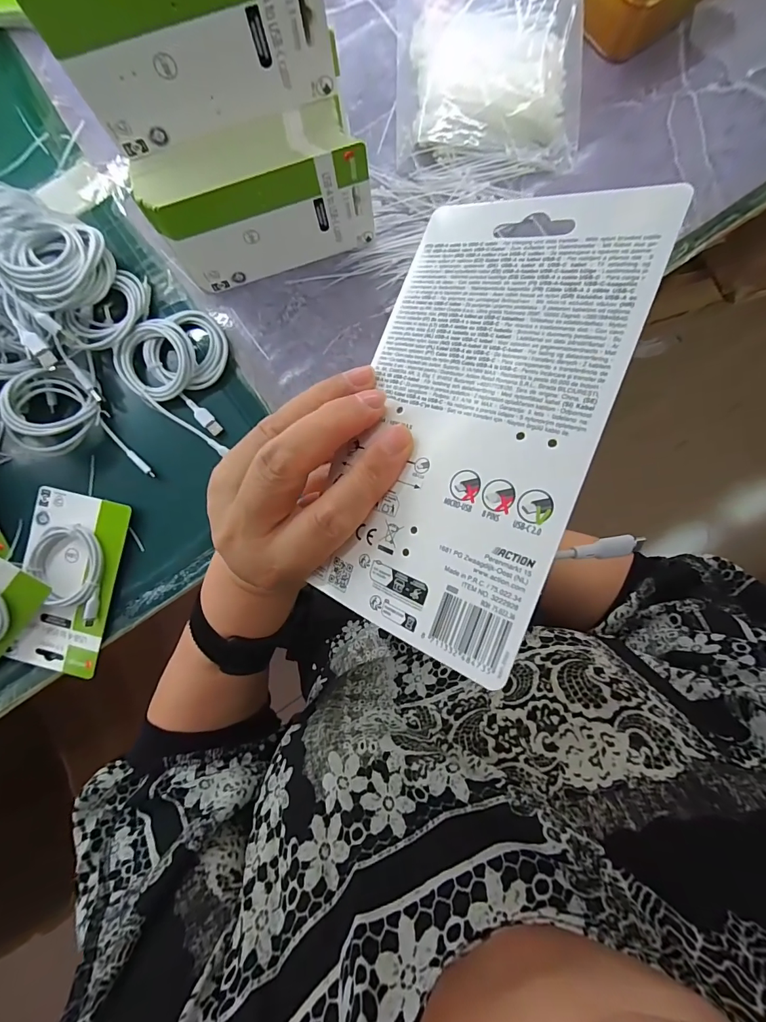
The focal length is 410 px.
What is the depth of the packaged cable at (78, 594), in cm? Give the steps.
Edge pixels: (85, 495), (45, 669)
Real size ≈ 18.2 cm
Apparent size = √((85 − 45)² + (669 − 495)²) = 179 px
Distance = focal length × real size / apparent size = 410 × 18.2 / 179 = 41.7 cm
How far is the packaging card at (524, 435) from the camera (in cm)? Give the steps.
Edge pixels: (671, 184), (479, 686)
Real size ≈ 20.8 cm
Apparent size = √((671 − 479)² + (686 − 184)²) = 537 px
Distance = focal length × real size / apparent size = 410 × 20.8 / 537 = 15.9 cm
